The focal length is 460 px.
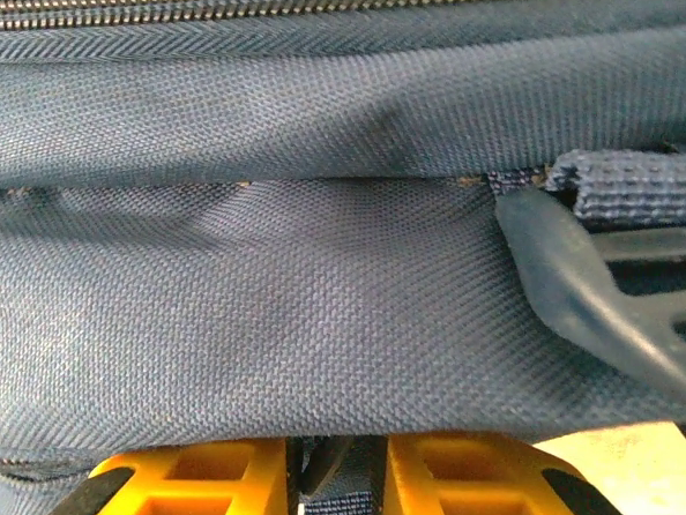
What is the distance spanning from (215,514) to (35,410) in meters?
0.03

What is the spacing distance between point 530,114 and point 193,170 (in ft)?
0.18

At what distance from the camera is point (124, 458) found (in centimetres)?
6.5

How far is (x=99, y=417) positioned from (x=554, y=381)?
6.3 cm

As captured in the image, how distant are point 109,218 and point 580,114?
80 mm

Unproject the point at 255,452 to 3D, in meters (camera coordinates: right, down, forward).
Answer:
(-0.013, 0.029, 0.068)

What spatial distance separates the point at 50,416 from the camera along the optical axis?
65mm

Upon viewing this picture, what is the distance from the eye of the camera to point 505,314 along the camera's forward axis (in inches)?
2.61

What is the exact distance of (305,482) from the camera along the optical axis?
8.3 centimetres

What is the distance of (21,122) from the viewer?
0.242ft

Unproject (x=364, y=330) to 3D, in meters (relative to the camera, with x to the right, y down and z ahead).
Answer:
(0.003, 0.010, 0.064)

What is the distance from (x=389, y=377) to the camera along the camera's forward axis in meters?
0.06

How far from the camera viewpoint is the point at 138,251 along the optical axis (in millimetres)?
72

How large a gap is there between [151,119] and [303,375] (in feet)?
0.16

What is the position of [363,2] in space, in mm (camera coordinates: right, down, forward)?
(3, -39, 69)

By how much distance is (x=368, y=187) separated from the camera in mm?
80

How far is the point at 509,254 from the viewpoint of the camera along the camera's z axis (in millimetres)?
72
